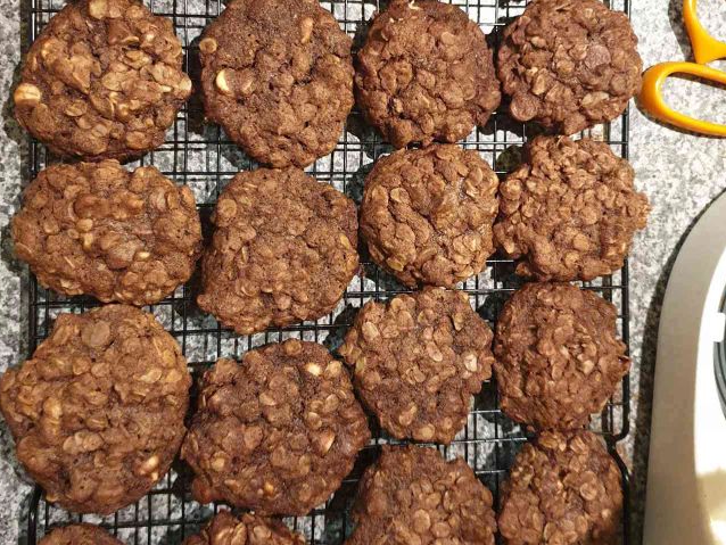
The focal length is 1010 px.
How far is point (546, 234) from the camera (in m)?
0.44
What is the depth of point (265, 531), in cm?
42.8
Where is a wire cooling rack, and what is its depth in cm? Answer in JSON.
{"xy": [349, 163], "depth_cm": 47.4}
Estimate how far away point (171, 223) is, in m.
0.42
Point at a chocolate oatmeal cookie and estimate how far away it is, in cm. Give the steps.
Position in the image: (98, 409)
Edges: (66, 509), (132, 308)
Span in the image = √((132 - 66)² + (509 - 308)²) = 212 px
Actual span ≈ 8.7 cm
Depth = focal length · actual span / span in the image = 1010 · 8.7 / 212 = 41.4 cm
